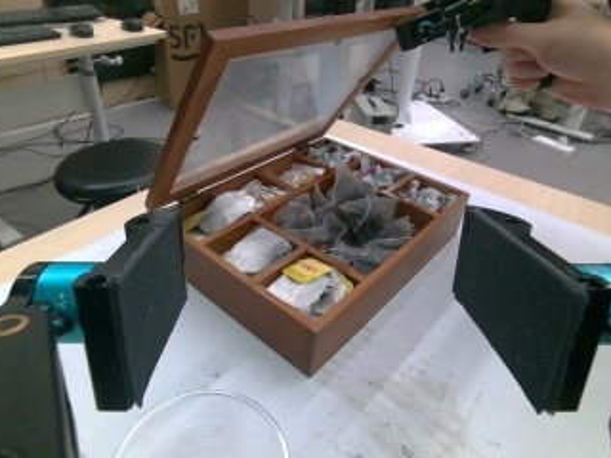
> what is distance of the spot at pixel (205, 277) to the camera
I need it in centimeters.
34.4 centimeters
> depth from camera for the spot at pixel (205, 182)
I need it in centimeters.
39.6 centimeters
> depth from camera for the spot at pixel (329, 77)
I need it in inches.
15.2 inches
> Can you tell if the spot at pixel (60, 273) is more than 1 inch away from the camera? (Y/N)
Y
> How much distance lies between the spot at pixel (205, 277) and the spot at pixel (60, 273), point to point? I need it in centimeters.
27.1 centimeters
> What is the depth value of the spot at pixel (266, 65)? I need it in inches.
11.4 inches
